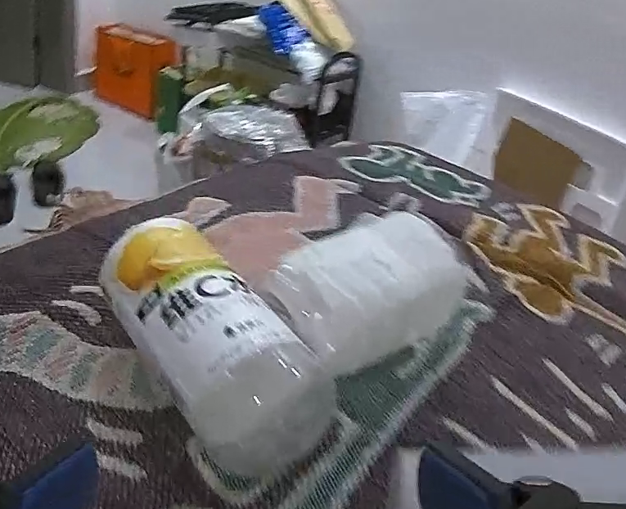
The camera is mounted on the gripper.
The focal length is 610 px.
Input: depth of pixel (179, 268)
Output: Depth: 0.274 m.
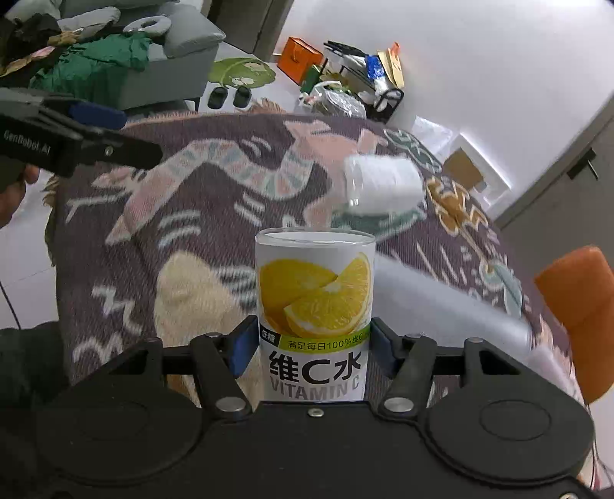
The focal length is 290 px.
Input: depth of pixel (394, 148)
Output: Depth: 0.481 m.
